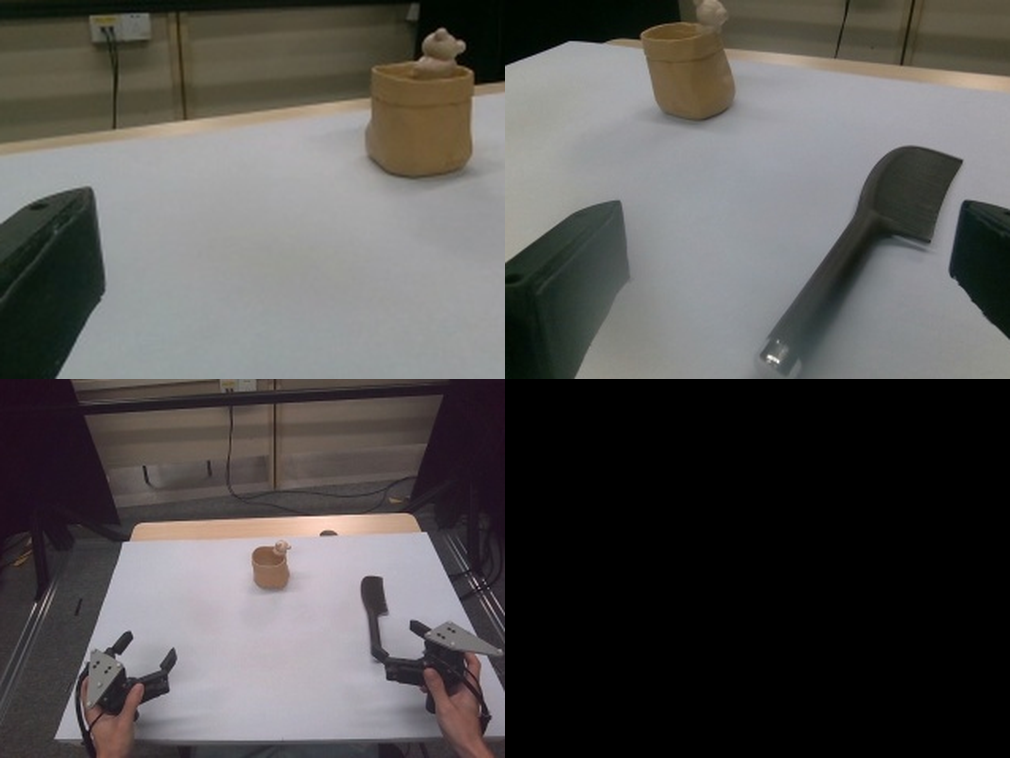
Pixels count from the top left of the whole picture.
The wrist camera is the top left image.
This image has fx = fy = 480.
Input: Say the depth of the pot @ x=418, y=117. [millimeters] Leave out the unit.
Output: 354
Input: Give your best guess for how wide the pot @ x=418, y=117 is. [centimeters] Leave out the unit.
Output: 7.3
